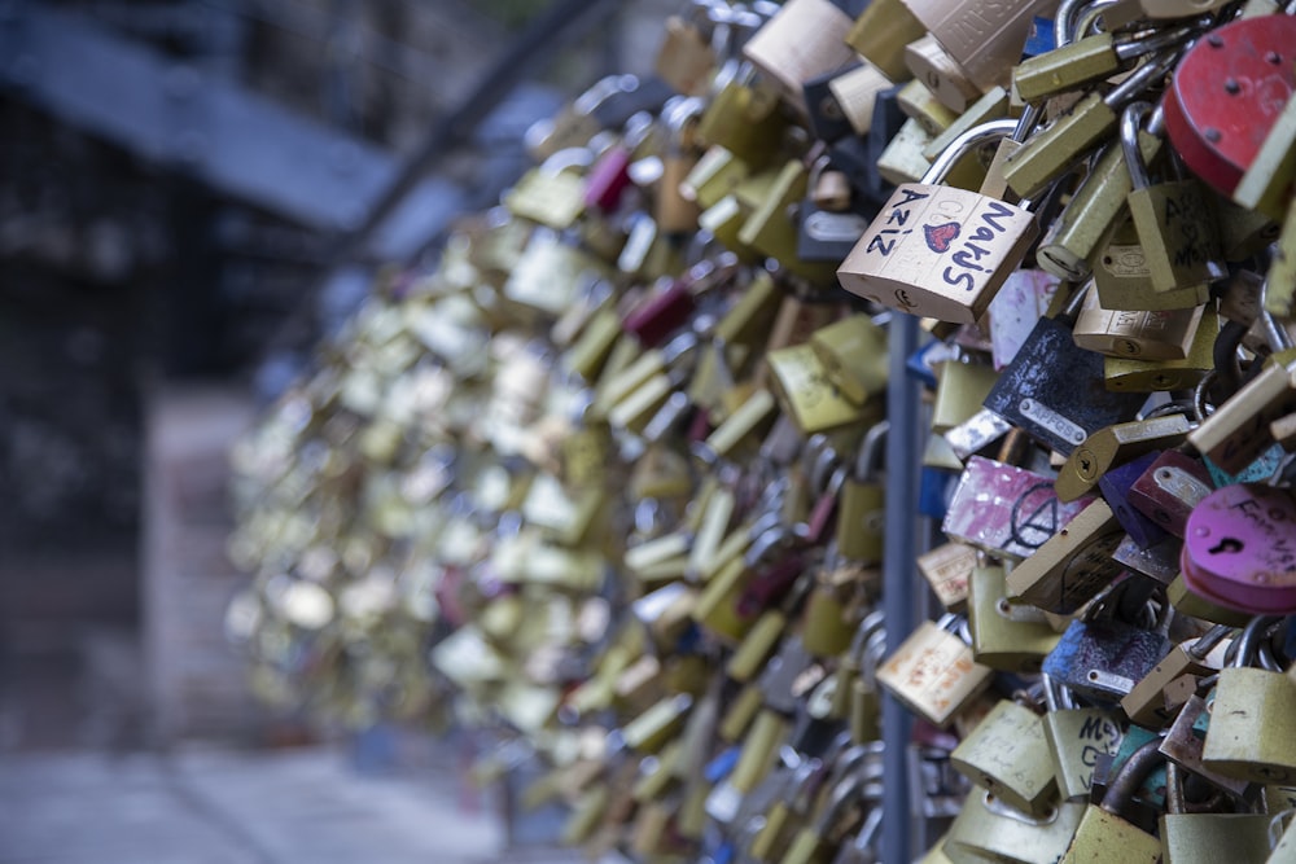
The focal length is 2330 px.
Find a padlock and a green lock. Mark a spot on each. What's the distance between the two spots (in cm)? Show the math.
Padlock: pixel (941, 245), depth ≈ 66.6 cm
Green lock: pixel (865, 503), depth ≈ 91.0 cm
Gap in the image plane ≈ 8.1 cm
Depth gap = 91.0 - 66.6 = 24.4 cm
Distance = √(gap in the image plane² + depth gap²) = √(8.1² + 24.4²) = 25.7 cm
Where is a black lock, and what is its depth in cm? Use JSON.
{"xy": [1059, 387], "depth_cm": 70.3}
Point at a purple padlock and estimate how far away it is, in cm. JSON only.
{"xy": [1122, 504], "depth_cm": 65.6}
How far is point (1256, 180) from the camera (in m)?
0.571
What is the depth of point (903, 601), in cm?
86.2
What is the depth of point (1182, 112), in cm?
59.5
